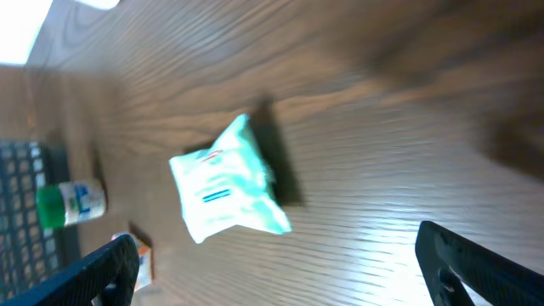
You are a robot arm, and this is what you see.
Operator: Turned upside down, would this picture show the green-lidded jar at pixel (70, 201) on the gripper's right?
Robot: Yes
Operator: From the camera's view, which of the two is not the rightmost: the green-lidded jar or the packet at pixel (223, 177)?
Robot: The green-lidded jar
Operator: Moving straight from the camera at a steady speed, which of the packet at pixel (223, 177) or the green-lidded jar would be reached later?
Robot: The green-lidded jar
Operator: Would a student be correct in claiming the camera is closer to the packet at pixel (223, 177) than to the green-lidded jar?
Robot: Yes
